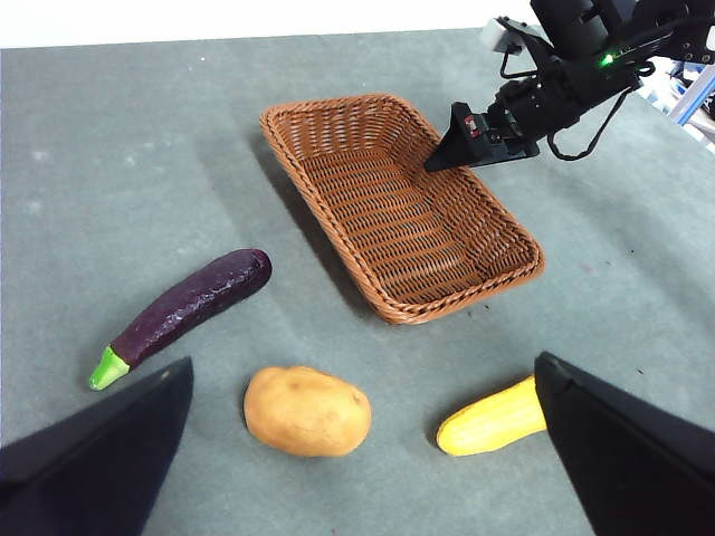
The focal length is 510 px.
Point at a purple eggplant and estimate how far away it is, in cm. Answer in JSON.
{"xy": [191, 303], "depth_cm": 40.4}
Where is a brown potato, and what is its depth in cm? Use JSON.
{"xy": [307, 412], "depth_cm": 34.7}
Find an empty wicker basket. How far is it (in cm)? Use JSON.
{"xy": [451, 306], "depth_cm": 42.9}
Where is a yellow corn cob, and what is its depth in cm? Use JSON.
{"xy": [492, 419], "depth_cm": 39.9}
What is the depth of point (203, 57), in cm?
68.3
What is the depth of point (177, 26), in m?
0.68
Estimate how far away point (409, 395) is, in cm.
43.5
